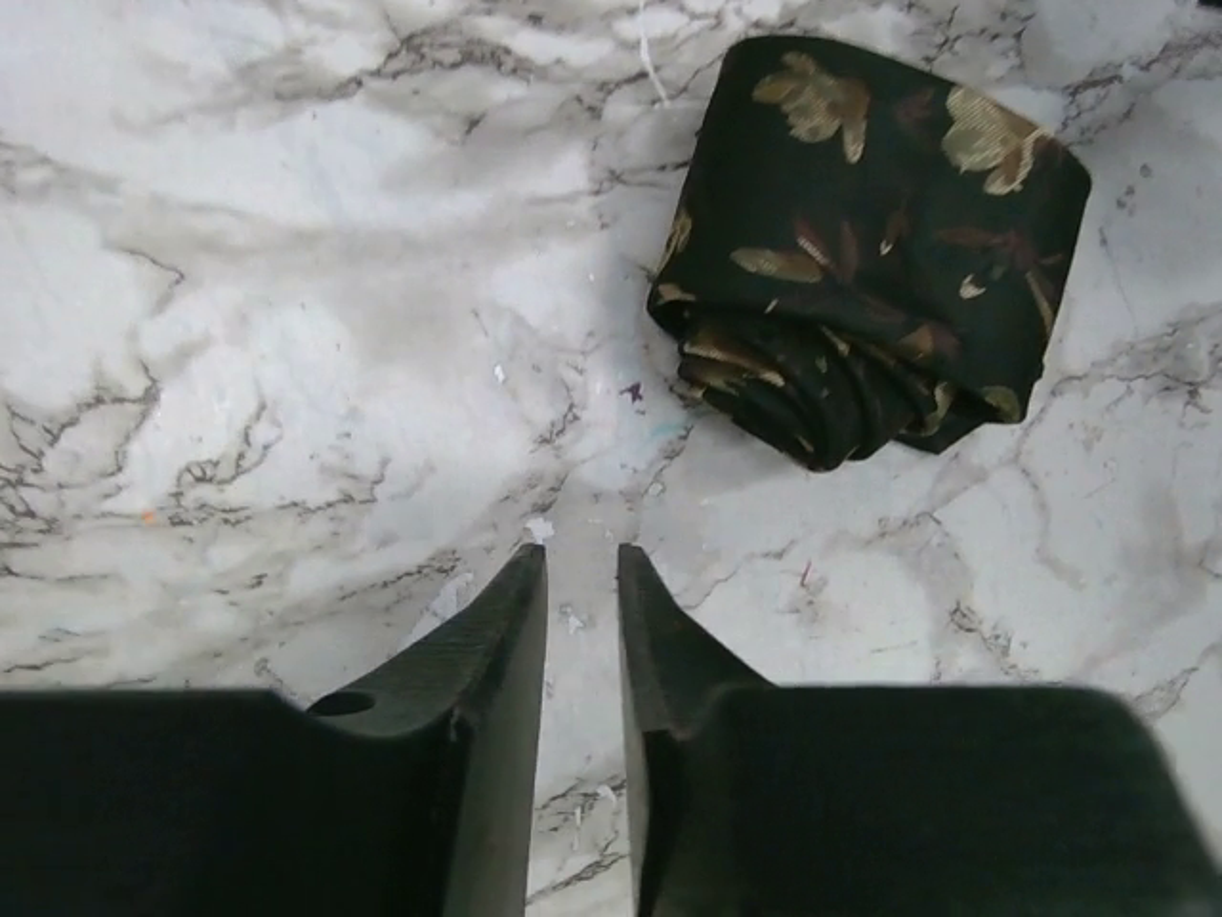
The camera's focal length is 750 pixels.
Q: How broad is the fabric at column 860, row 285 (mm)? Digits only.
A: 99
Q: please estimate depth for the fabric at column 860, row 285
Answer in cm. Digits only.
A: 17.2
